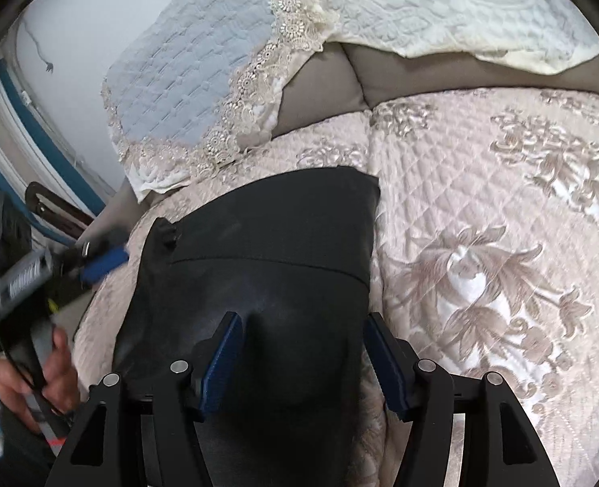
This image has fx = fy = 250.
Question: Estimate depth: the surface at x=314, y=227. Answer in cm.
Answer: about 16.9 centimeters

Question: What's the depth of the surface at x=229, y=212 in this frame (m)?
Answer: about 0.192 meters

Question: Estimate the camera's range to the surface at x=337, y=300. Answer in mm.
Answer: about 136 millimeters

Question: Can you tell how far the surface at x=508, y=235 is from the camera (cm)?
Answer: about 13.4 centimeters

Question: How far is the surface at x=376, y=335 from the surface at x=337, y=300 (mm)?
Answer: about 43 millimeters

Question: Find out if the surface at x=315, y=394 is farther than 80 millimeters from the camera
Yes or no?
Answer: yes

